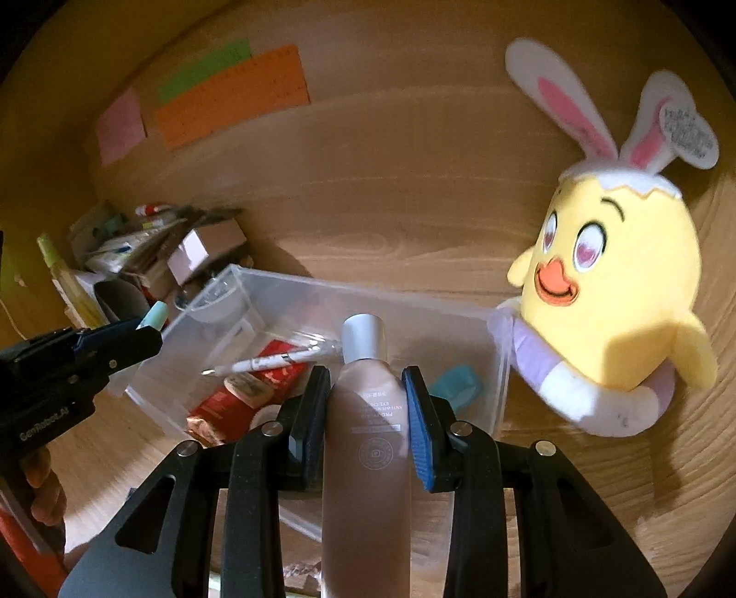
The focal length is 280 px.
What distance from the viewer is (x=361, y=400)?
10.3 cm

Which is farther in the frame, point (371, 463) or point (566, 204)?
point (566, 204)

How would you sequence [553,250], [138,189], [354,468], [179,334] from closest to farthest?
[354,468] < [553,250] < [179,334] < [138,189]

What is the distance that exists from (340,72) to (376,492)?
0.28 meters

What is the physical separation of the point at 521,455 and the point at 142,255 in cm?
35.8

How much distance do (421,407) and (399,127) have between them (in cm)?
21.7

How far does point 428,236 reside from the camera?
269 millimetres

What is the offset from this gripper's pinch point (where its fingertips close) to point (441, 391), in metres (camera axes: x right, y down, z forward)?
(0.052, 0.022, 0.052)

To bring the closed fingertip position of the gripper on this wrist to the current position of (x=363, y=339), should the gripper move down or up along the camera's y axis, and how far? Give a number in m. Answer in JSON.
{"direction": "up", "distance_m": 0.022}

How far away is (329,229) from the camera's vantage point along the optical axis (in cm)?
29.2

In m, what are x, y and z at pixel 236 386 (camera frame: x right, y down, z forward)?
(-0.106, 0.068, 0.215)

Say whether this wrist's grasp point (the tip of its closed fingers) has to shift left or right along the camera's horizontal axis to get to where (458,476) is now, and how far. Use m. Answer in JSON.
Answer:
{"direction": "right", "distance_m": 0.025}

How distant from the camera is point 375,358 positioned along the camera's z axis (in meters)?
0.12

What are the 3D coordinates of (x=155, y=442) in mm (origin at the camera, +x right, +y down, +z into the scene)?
(-208, 137, 204)

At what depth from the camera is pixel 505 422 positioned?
186mm

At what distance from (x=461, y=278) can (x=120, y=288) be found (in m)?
0.39

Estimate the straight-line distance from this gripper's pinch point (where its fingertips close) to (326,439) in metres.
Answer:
0.04

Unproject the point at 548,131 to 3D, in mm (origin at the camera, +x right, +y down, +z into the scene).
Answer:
(154, -144, 165)

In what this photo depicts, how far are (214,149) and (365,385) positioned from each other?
29.8 centimetres

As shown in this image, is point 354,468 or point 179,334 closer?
point 354,468

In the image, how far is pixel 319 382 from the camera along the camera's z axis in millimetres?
106

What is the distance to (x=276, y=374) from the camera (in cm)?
24.1

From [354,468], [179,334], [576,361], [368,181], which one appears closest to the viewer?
[354,468]

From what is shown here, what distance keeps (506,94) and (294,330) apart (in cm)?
29.8

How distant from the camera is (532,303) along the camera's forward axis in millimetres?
168

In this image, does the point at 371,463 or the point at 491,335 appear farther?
the point at 491,335

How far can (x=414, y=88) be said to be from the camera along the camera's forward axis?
6.97 inches
